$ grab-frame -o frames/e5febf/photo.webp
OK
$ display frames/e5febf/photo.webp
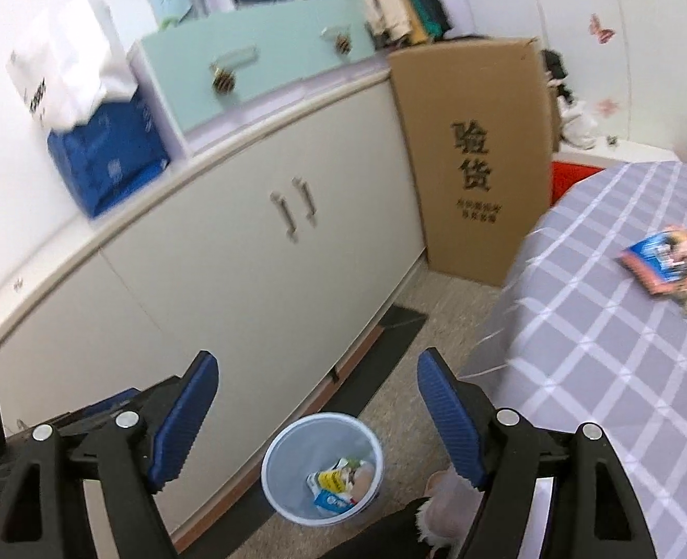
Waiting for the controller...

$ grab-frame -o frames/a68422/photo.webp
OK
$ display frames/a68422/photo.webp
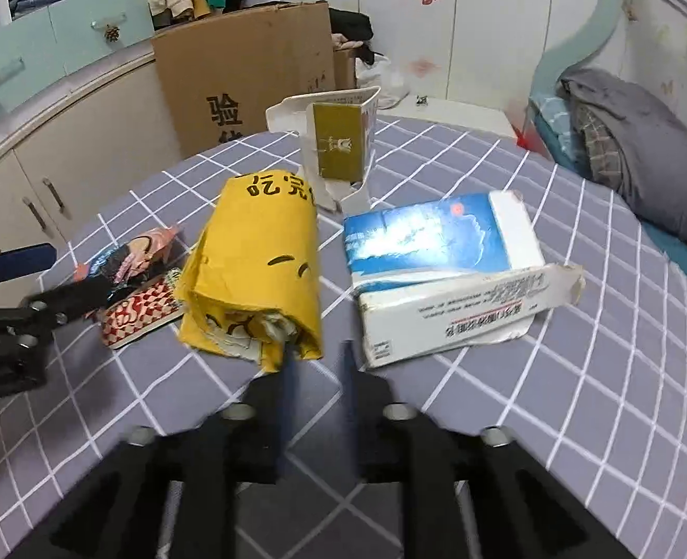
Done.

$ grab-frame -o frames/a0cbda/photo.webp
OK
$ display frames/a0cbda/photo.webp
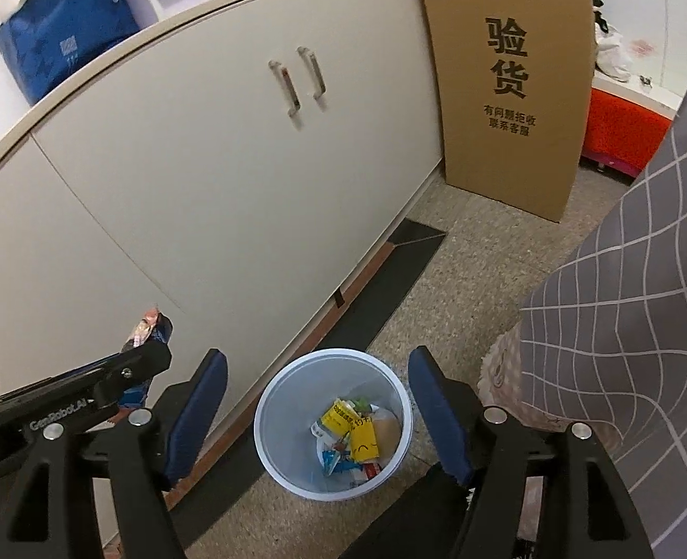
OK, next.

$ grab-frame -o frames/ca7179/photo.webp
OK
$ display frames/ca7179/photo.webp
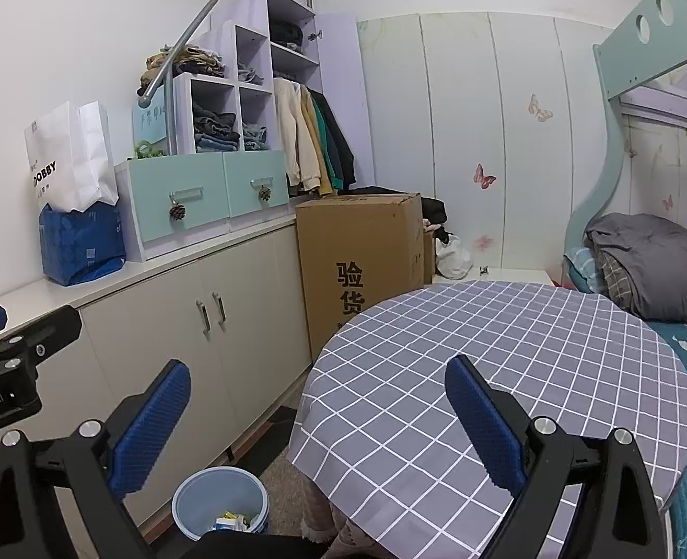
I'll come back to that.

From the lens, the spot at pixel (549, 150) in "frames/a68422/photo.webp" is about 935 mm away.
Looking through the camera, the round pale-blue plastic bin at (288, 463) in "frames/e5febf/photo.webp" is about 643 mm away.
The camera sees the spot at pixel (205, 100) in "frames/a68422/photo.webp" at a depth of 751 mm.
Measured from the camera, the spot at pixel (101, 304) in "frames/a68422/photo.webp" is 130 mm away.
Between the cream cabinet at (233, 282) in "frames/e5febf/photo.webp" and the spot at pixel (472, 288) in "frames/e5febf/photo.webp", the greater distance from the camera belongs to the spot at pixel (472, 288) in "frames/e5febf/photo.webp".
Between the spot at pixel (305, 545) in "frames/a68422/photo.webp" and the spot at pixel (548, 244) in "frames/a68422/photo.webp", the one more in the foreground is the spot at pixel (305, 545) in "frames/a68422/photo.webp".
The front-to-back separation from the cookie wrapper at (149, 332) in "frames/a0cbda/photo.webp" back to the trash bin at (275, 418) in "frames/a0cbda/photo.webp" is 359 mm.
